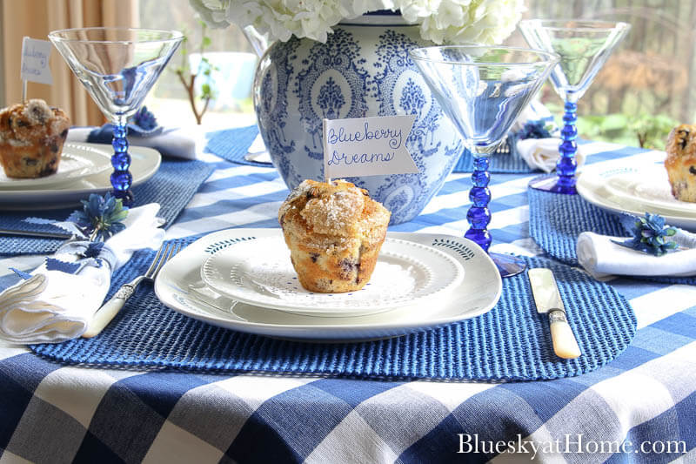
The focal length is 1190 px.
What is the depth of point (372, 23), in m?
1.13
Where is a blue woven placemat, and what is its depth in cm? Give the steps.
Pixel: (404, 355)
Edge pixels: (30, 346), (635, 329)
Span in pixels = √((635 - 30)² + (346 - 329)²) = 605 px
Actual span ≈ 44.7 cm
Distance from the camera = focal length · actual span / span in pixels = 1190 · 44.7 / 605 = 87.9 cm
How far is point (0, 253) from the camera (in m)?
1.07
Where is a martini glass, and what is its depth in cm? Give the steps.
Pixel: (483, 111)
Edge pixels: (481, 45), (502, 275)
Span in pixels = √((502 - 481)² + (275 - 45)²) = 231 px
Actual span ≈ 19.4 cm
Distance from the camera = focal length · actual span / span in pixels = 1190 · 19.4 / 231 = 99.9 cm
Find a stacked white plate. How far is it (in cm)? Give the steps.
Pixel: (298, 312)
Edge pixels: (155, 286), (499, 289)
Span in pixels = √((499 - 155)² + (289 - 286)²) = 344 px
Actual span ≈ 26.9 cm
Distance from the camera = focal length · actual span / span in pixels = 1190 · 26.9 / 344 = 93.1 cm
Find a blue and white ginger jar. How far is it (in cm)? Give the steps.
Pixel: (355, 92)
Edge pixels: (264, 54), (454, 164)
Span in pixels = √((454 - 264)² + (164 - 54)²) = 220 px
Actual span ≈ 20.8 cm
Distance from the camera = focal length · actual span / span in pixels = 1190 · 20.8 / 220 = 112.5 cm
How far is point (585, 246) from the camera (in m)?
1.06
